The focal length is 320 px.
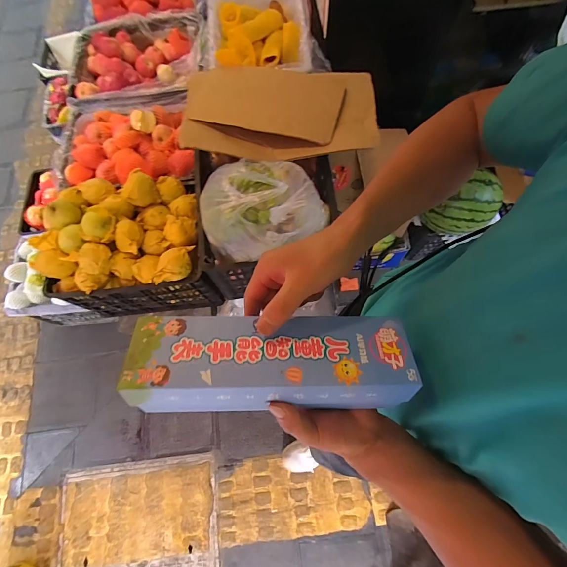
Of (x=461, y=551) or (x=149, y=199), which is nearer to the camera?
(x=461, y=551)

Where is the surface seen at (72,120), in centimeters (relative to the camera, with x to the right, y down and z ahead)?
(-77.4, -59.8, 118.8)

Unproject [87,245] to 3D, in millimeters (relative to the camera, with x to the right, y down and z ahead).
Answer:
(-537, -103, 884)

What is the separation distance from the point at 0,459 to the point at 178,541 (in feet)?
2.835

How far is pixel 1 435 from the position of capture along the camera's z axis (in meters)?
1.441

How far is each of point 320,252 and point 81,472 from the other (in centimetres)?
161.5

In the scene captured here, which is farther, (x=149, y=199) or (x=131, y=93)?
(x=131, y=93)

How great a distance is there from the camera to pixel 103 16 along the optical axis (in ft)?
4.572

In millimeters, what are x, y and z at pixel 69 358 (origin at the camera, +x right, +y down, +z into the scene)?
(-1003, 351, 1517)

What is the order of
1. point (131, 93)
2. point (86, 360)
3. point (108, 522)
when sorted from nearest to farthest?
1. point (131, 93)
2. point (108, 522)
3. point (86, 360)

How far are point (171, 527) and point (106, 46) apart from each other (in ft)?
6.350

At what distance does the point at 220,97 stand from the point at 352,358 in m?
0.852

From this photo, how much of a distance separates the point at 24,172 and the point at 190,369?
2.378m

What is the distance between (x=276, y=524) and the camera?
1.290 metres

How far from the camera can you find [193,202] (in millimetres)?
981

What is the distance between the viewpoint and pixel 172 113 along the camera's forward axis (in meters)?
1.191

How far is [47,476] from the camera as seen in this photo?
1366 millimetres

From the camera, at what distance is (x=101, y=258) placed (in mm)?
889

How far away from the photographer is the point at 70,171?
1.104 meters

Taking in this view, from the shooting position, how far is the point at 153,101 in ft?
3.880

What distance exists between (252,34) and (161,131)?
41.7 cm

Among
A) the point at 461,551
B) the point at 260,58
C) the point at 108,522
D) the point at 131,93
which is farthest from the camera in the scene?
the point at 108,522

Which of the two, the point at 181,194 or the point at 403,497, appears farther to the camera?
the point at 181,194
